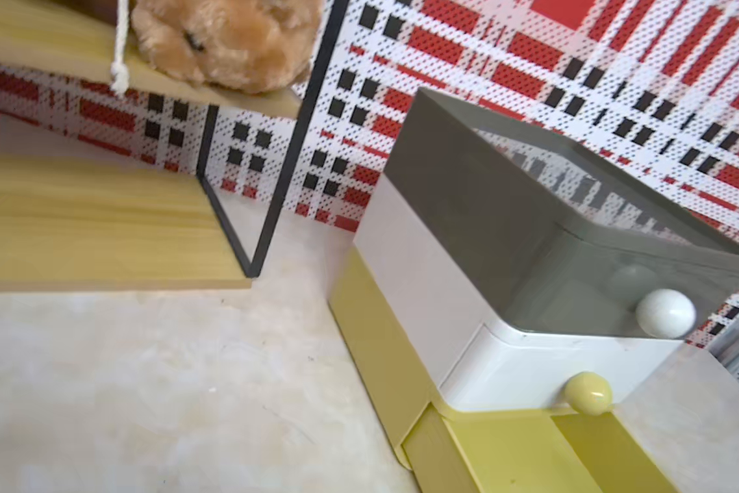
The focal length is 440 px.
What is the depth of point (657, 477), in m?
0.35
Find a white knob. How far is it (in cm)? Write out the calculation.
Position in the image: (663, 311)
Opposite edges: (664, 338), (666, 289)
Size in pixels = √((666 - 664)² + (338 - 289)²) = 49 px
True size ≈ 2.8 cm
Depth = focal length · true size / size in pixels = 440 · 2.8 / 49 = 25.1 cm
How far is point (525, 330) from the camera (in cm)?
26.3
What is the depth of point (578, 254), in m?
0.23
